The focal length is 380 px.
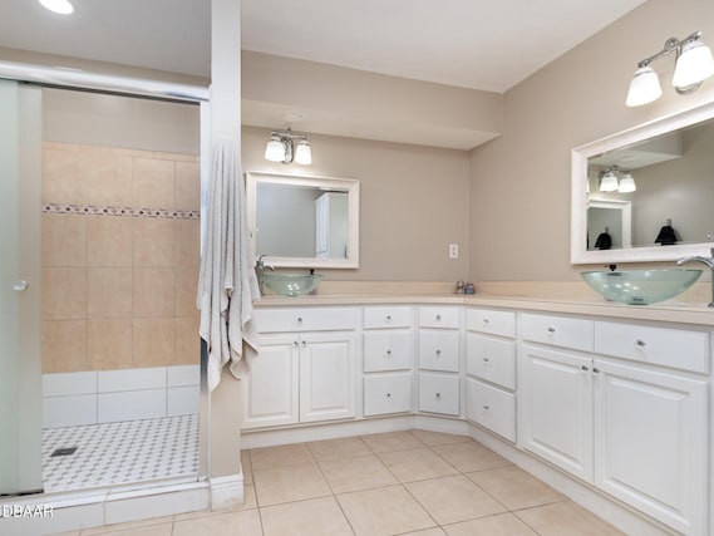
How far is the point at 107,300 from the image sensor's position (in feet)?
8.35

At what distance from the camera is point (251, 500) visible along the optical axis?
1734 millimetres

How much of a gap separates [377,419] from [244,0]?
2511 millimetres

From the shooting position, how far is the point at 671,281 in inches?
58.6

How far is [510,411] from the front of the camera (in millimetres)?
2086

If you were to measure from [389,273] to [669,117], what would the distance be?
1831 millimetres

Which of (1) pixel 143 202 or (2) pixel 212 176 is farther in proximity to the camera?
(1) pixel 143 202

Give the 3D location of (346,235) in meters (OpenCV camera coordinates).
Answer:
(-0.08, -0.24, 2.85)

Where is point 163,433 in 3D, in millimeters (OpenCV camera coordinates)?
(-1187, 1017, 2349)

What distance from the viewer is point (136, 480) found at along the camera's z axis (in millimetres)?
1699

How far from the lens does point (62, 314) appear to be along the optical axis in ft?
8.07

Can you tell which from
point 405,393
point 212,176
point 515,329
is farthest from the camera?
point 405,393

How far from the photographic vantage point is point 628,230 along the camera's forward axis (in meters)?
1.97

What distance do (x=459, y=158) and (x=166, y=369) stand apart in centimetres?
275

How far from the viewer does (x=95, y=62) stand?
8.14 feet

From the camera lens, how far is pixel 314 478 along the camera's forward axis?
1928 mm

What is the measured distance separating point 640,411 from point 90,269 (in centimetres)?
305

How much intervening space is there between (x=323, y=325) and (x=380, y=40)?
5.66 ft

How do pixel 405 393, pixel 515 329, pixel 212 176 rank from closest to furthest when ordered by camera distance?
pixel 212 176, pixel 515 329, pixel 405 393

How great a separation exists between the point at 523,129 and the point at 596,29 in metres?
0.67

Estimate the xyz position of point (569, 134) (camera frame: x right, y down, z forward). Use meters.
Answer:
(1.26, -0.79, 2.30)

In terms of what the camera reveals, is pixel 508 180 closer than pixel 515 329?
No
